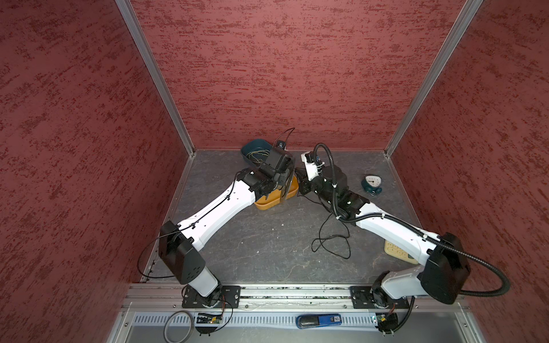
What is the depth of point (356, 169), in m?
1.155
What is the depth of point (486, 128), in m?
0.680
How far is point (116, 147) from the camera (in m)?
0.709
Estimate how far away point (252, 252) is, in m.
0.868
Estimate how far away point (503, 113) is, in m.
0.630
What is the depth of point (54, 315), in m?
0.523
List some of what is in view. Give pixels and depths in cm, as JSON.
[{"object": "teal kitchen scale", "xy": [371, 183], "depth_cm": 103.8}, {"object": "blue black handheld device", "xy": [302, 321], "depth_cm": 66.7}]
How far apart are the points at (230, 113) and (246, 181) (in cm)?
65.2
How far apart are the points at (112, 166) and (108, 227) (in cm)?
20.0
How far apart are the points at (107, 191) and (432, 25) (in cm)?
128.2
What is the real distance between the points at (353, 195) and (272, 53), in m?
0.642
